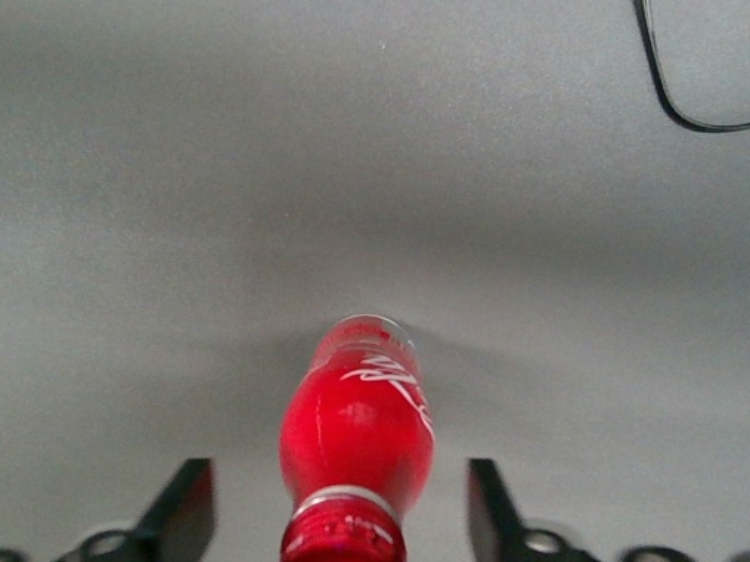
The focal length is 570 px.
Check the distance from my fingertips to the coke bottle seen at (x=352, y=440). 0.016 metres
